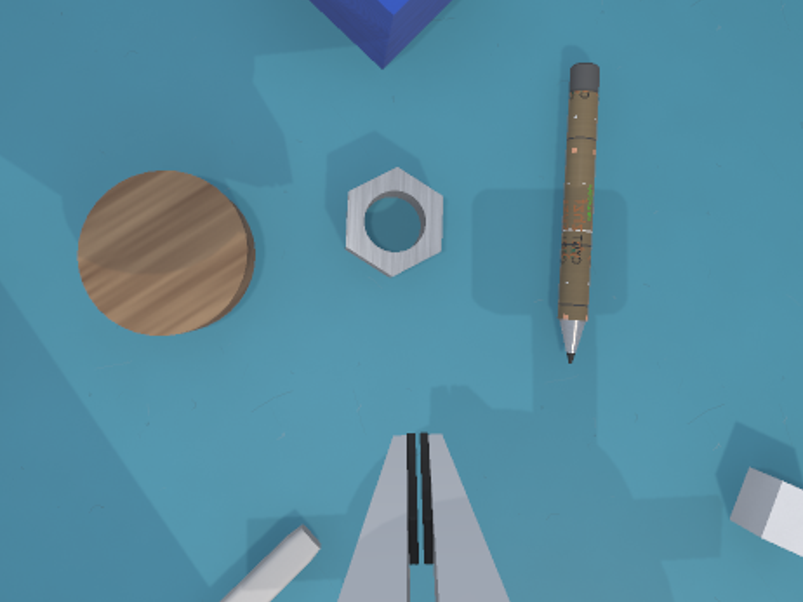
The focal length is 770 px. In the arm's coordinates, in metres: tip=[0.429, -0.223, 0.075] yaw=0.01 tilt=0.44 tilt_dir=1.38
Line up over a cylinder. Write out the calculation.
Cylinder: at (165, 253)
Spot straight below the gripper: (391, 400)
Offset right in the image ≈ -0.071 m
Offset up in the image ≈ 0.052 m
Image right, in the arm's axes = (cos(yaw), sin(yaw)) = (cos(0.01), sin(0.01)) = (1.000, 0.010)
Image up, in the arm's axes = (-sin(yaw), cos(yaw)) = (-0.010, 1.000)
Move = offset right × image right + offset up × image up = -0.071 × (1.000, 0.010) + 0.052 × (-0.010, 1.000) = (-0.072, 0.051) m
Goal = tip + move = (0.429, -0.223) + (-0.072, 0.051) = (0.357, -0.172) m
Length of the move = √((-0.072)² + 0.051²) = 0.088 m
Lined up to begin with (within 0.02 m)? 0.088 ≥ 0.02, so no
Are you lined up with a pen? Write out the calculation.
Pen: at (577, 204)
Spot straight below the gripper: (391, 400)
Offset right in the image ≈ 0.067 m
Offset up in the image ≈ 0.067 m
Image right, in the arm's axes = (cos(yaw), sin(yaw)) = (cos(0.01), sin(0.01)) = (1.000, 0.010)
Image up, in the arm's axes = (-sin(yaw), cos(yaw)) = (-0.010, 1.000)
Move = offset right × image right + offset up × image up = 0.067 × (1.000, 0.010) + 0.067 × (-0.010, 1.000) = (0.066, 0.068) m
Goal = tip + move = (0.429, -0.223) + (0.066, 0.068) = (0.495, -0.155) m
Length of the move = √(0.066² + 0.068²) = 0.095 m
Lined up (within 0.02 m)? 0.095 ≥ 0.02, so no
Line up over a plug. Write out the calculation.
Plug: at (263, 583)
Spot straight below the gripper: (391, 400)
Offset right in the image ≈ -0.044 m
Offset up in the image ≈ -0.056 m
Image right, in the arm's axes = (cos(yaw), sin(yaw)) = (cos(0.01), sin(0.01)) = (1.000, 0.010)
Image up, in the arm's axes = (-sin(yaw), cos(yaw)) = (-0.010, 1.000)
Move = offset right × image right + offset up × image up = -0.044 × (1.000, 0.010) + (-0.056) × (-0.010, 1.000) = (-0.043, -0.056) m
Goal = tip + move = (0.429, -0.223) + (-0.043, -0.056) = (0.386, -0.279) m
Length of the move = √((-0.043)² + (-0.056)²) = 0.071 m
Lined up to begin with (within 0.02 m)? 0.071 ≥ 0.02, so no
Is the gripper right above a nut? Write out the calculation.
Nut: at (407, 193)
Spot straight below the gripper: (391, 400)
Offset right in the image ≈ 0.006 m
Offset up in the image ≈ 0.071 m
Image right, in the arm's axes = (cos(yaw), sin(yaw)) = (cos(0.01), sin(0.01)) = (1.000, 0.010)
Image up, in the arm's axes = (-sin(yaw), cos(yaw)) = (-0.010, 1.000)
Move = offset right × image right + offset up × image up = 0.006 × (1.000, 0.010) + 0.071 × (-0.010, 1.000) = (0.005, 0.071) m
Goal = tip + move = (0.429, -0.223) + (0.005, 0.071) = (0.434, -0.152) m
Length of the move = √(0.005² + 0.071²) = 0.071 m
Lined up (within 0.02 m)? 0.071 ≥ 0.02, so no
